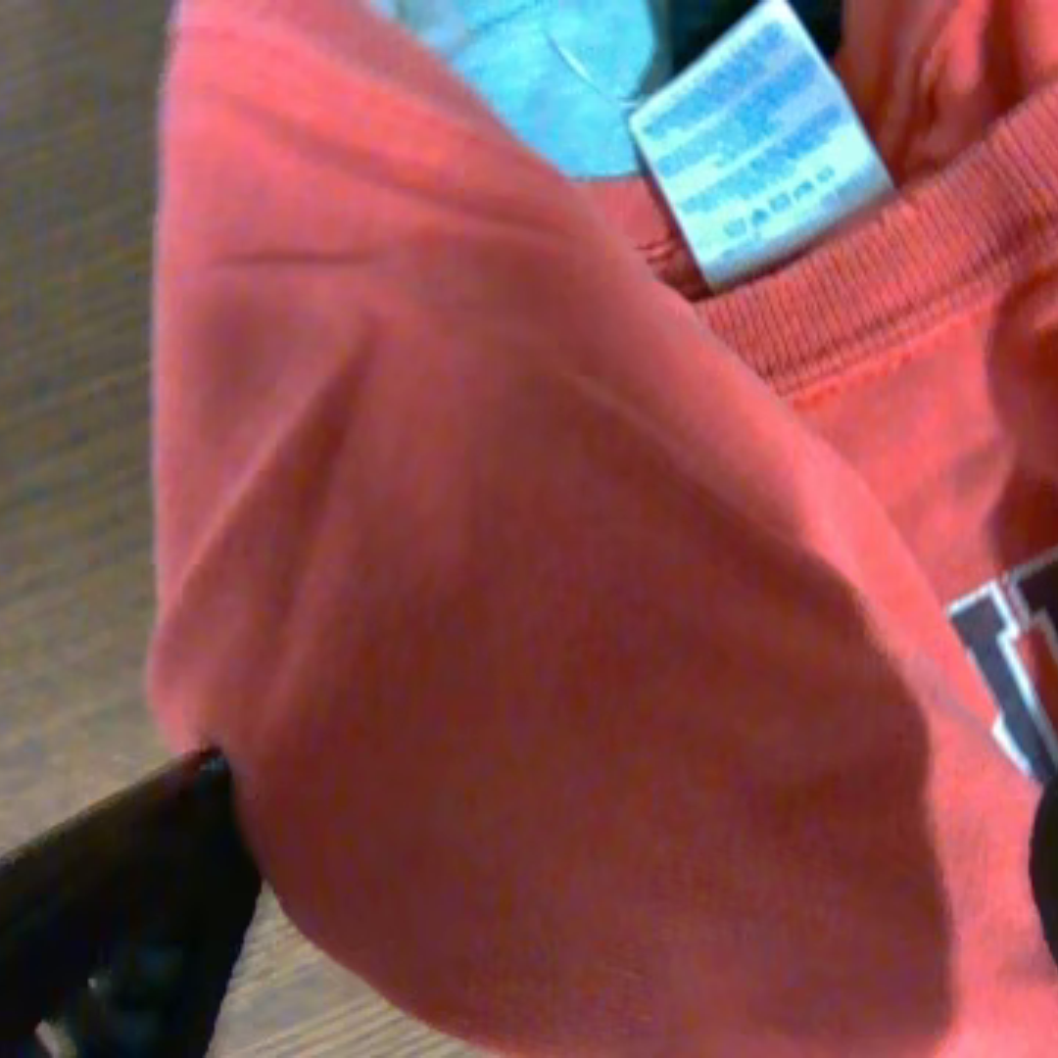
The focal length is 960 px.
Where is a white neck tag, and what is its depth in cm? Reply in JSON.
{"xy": [759, 157], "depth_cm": 15.4}
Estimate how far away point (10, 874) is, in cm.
6.8
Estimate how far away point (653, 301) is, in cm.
10.9
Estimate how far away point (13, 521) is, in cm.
16.3
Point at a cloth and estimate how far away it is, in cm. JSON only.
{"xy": [668, 577], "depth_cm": 10.3}
